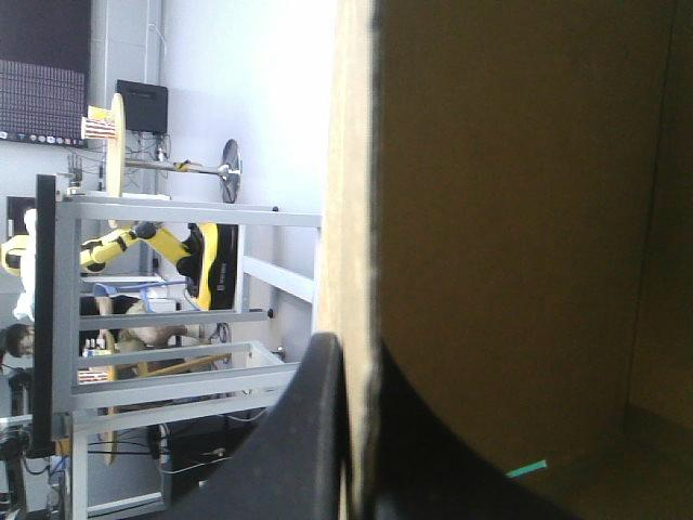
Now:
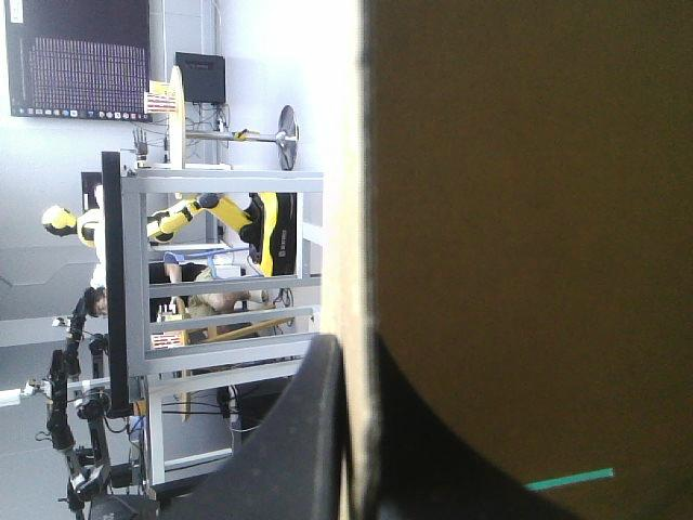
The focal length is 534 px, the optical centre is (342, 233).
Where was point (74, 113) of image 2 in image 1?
[3, 134]
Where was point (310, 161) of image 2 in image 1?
[252, 195]
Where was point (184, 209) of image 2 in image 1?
[119, 239]
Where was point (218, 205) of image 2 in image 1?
[155, 235]
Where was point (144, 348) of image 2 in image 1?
[71, 382]
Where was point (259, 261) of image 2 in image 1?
[196, 295]
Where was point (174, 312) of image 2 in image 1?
[103, 347]
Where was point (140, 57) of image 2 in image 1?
[79, 82]
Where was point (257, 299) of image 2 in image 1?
[192, 334]
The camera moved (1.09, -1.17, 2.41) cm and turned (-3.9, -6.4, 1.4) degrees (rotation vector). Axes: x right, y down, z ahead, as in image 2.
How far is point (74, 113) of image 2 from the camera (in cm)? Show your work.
Same point in image 1: (3, 134)
Lens distortion: small
Corrected for the turn = (3, 134) rotated by (3.9, 6.4, -1.4) degrees = (75, 110)
Parallax in y = 110 - 113 = -3 px, too small to triangulate
Depth by eye ≈ 539.2 cm
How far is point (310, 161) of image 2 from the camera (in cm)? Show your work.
Same point in image 1: (252, 195)
Lens distortion: small
Corrected for the turn = (252, 195) rotated by (3.9, 6.4, -1.4) degrees = (311, 160)
Parallax in x = 311 - 310 = 1 px, too small to triangulate
Depth by eye ≈ 342.4 cm
